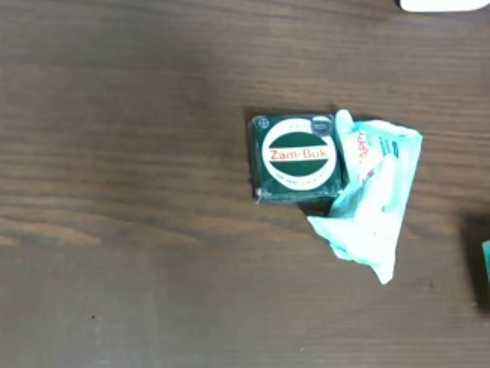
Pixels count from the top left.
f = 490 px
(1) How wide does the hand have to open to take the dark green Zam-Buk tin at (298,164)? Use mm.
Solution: Approximately 64 millimeters.
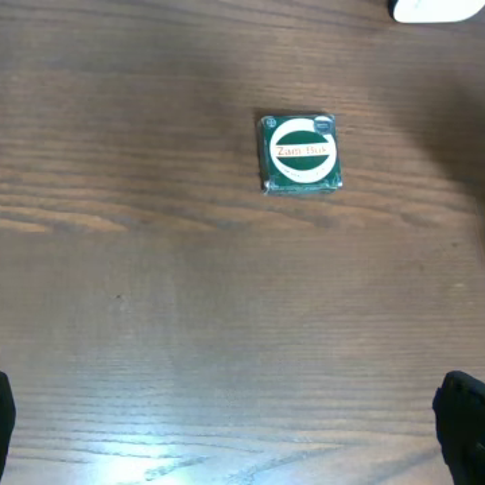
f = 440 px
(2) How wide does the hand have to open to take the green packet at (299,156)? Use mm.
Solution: Approximately 64 millimeters.
